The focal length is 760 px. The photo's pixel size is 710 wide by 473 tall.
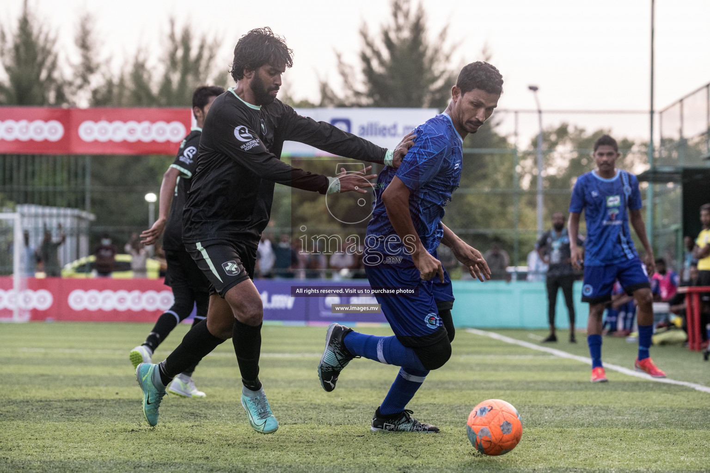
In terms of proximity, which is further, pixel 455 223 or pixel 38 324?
pixel 455 223

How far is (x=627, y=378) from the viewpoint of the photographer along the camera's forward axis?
7.08m

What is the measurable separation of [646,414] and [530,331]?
11.5 metres

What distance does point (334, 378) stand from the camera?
14.6 ft

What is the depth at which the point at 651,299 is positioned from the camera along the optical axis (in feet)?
22.3

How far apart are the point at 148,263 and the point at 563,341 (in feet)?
34.9

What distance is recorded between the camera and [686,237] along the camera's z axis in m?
14.8

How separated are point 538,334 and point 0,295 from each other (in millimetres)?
11934

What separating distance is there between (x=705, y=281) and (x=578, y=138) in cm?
1239

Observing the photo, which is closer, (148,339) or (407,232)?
(407,232)

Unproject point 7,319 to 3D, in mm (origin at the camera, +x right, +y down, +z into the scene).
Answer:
(-7857, 1885, 17141)

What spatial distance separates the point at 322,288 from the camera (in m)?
5.79

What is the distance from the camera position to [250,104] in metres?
4.00

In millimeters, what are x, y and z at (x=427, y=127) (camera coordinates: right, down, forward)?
(378, -565, 3941)

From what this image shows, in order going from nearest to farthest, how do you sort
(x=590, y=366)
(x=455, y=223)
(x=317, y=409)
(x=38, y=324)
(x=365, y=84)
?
1. (x=317, y=409)
2. (x=590, y=366)
3. (x=38, y=324)
4. (x=455, y=223)
5. (x=365, y=84)

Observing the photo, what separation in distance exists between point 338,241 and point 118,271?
5345 millimetres

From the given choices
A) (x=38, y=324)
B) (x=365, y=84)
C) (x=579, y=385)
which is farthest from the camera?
(x=365, y=84)

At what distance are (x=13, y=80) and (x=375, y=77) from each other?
18.9 m

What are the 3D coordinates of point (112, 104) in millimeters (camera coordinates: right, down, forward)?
(-13345, -7276, 41688)

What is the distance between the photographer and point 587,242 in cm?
711

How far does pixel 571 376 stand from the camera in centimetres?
741

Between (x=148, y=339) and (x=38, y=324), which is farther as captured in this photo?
(x=38, y=324)

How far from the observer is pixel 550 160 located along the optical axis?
67.9ft
